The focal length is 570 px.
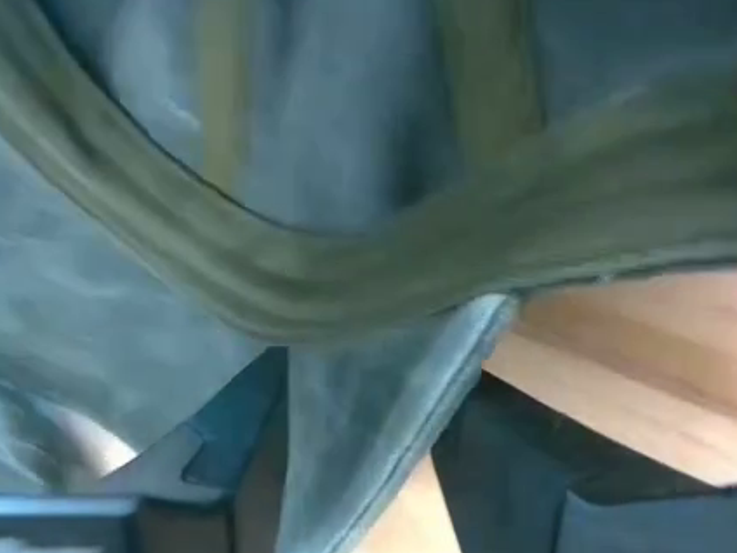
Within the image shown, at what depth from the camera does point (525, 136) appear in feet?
0.378

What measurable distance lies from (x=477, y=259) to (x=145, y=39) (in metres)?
0.111

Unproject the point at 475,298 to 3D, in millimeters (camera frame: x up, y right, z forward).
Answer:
(-4, 22, 119)

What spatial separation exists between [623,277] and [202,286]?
102mm

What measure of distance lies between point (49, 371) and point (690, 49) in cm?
21.0

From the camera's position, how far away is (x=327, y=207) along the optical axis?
13.8 centimetres

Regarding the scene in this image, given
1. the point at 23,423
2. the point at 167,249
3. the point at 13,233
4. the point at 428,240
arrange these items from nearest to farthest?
the point at 428,240, the point at 167,249, the point at 13,233, the point at 23,423

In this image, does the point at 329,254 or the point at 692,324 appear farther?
the point at 329,254

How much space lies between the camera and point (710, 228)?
104 millimetres

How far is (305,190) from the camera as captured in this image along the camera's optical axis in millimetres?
140

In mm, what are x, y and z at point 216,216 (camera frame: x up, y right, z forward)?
(17, -42, 153)

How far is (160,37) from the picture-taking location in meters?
0.151

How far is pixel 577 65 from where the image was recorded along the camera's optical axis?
0.356ft

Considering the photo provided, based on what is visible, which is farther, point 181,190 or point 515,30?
point 181,190

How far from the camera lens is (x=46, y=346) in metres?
0.193

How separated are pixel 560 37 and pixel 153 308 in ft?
0.428

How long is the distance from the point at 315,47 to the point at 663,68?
7.1cm

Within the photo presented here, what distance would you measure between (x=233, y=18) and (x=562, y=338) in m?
0.108

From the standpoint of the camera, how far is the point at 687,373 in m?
0.105

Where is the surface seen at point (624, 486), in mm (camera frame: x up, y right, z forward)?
(-22, 26, 60)

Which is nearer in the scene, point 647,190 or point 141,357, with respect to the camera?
point 647,190

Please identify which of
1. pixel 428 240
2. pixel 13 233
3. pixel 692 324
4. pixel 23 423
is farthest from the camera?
pixel 23 423

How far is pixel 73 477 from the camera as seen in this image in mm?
213
